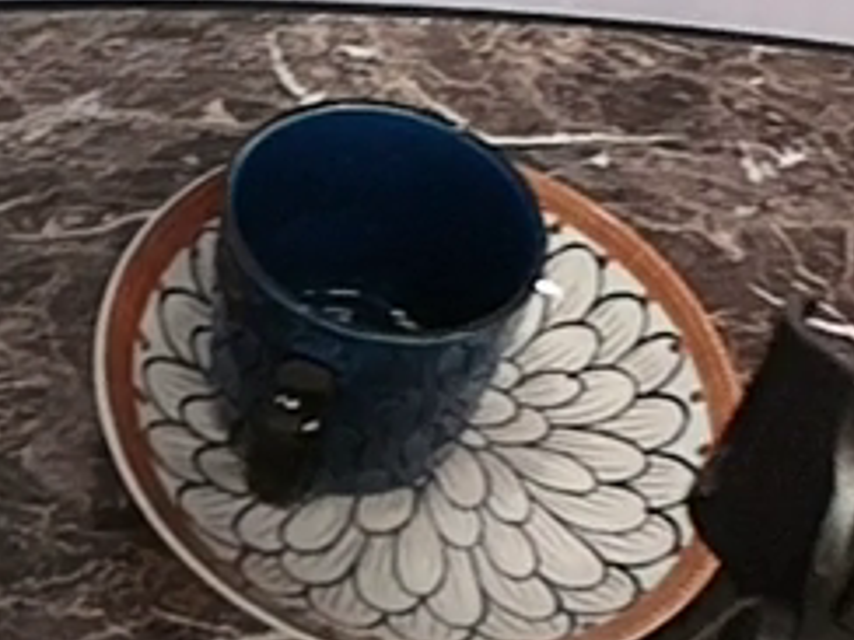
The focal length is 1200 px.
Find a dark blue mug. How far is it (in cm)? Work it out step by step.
Location: (383, 243)
Endpoints: (379, 106), (379, 487)
Apparent size = 487 - 106 = 381 px
Real size ≈ 11.1 cm
Distance = focal length * real size / apparent size = 1200 * 11.1 / 381 = 35.0 cm
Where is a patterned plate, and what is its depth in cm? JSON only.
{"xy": [547, 547], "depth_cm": 36.0}
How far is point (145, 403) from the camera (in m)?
0.355
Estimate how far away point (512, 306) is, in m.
0.298
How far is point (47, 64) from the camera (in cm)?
48.1
